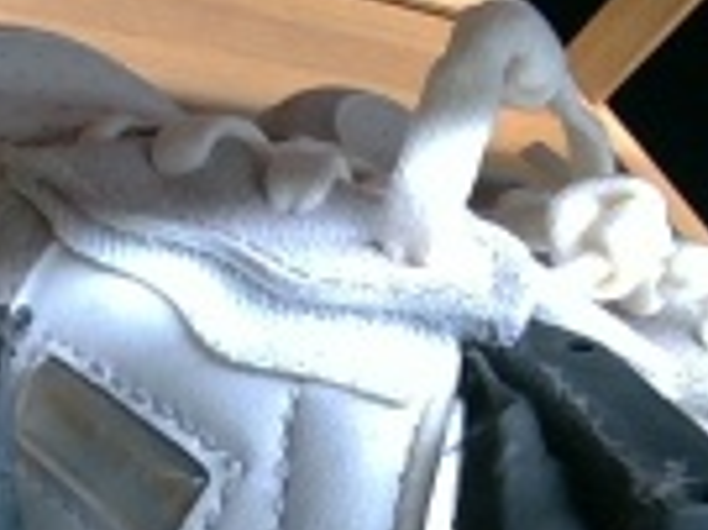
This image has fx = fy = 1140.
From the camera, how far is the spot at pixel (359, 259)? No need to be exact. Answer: About 11 centimetres
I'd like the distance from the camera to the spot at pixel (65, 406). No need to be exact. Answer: About 11 centimetres
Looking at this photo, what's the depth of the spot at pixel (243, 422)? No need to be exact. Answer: About 11 centimetres
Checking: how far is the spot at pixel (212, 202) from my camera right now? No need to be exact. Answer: About 12 centimetres
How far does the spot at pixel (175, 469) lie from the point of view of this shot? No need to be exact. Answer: About 11 centimetres
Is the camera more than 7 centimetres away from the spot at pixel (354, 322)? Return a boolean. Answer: True
